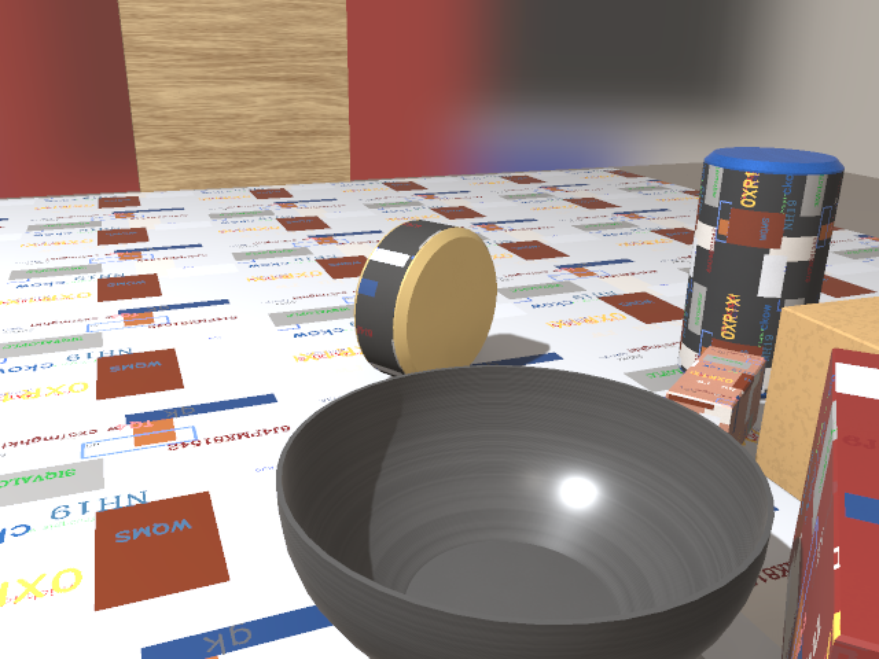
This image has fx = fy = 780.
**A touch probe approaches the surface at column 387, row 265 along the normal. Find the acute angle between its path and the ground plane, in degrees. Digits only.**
41

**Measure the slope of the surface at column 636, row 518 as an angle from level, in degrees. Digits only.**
42

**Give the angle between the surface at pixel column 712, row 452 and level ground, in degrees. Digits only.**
85

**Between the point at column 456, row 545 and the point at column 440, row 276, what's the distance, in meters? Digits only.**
0.149

